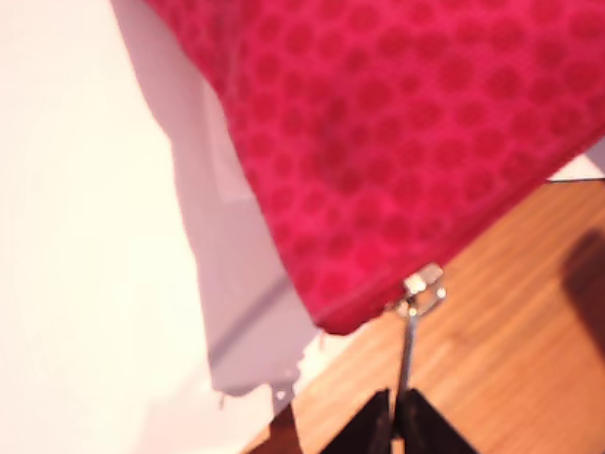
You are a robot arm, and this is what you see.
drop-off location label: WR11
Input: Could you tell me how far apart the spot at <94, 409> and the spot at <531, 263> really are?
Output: 14.2 centimeters
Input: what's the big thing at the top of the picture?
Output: it looks like a spotted fabric pouch with a zip.
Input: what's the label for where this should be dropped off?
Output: it's WR11
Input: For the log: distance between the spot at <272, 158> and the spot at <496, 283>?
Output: 10.3 centimeters
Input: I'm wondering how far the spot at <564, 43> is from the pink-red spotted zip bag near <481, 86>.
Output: 1.6 centimeters
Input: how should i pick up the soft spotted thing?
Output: pinch a fold of the fabric gently and lift slowly, since it's soft and may sag.
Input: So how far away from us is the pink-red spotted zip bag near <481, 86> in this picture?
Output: 12.4 centimeters
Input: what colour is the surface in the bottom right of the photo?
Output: it's a warm orange-brown, like wood.
